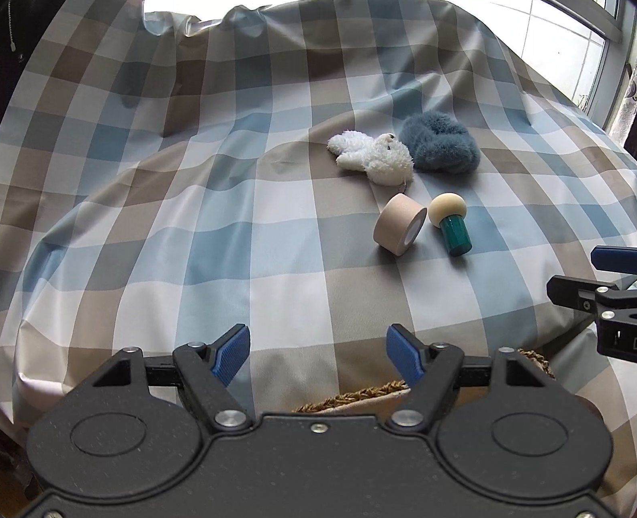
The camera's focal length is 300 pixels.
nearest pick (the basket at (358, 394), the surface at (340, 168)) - The basket at (358, 394)
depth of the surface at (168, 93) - 399mm
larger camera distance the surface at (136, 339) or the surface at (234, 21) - The surface at (234, 21)
